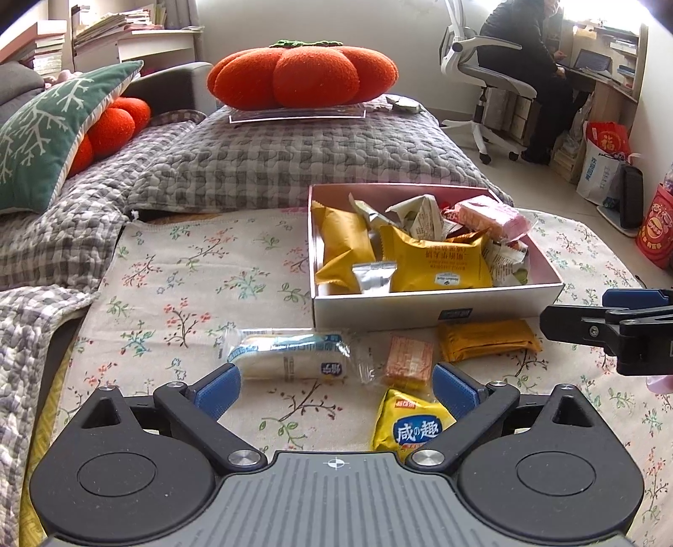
Estimate how far the orange pumpkin cushion located at (303, 76) lies from the floral cloth located at (177, 295) in the physical scene. Answer: Approximately 14.2 in
Give me the range from the camera to the blue label located at (412, 425). Answer: Approximately 7.4 in
How far does the camera sit from the grey checked quilt located at (295, 160)? Answer: Approximately 15.6 in
The white box located at (438, 305) closer than 6.8 in to the lens? Answer: No
Is it the case that the white office chair located at (478, 71) is closer to the camera than the orange pumpkin cushion located at (303, 76)? Answer: No
Assess if the flat gold packet located at (488, 339) is at a larger distance from the camera than the floral cloth located at (177, 295). Answer: No
How far is the orange cracker pack located at (410, 366) from where the picture was taken? Answer: Approximately 8.9 in
I'd like to know the distance between the blue label located at (412, 425) and the white box located at (438, 305). Answer: Approximately 4.1 in
